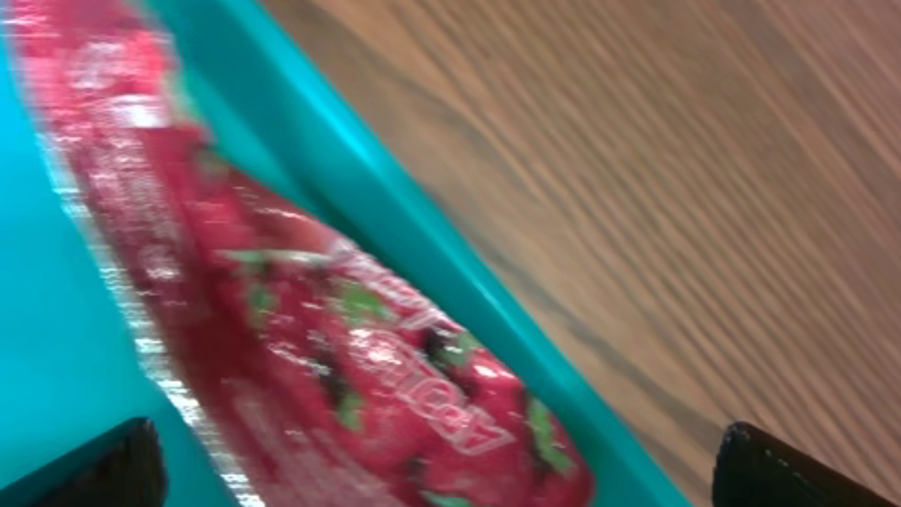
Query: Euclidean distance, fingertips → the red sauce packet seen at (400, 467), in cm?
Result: approximately 2.0 centimetres
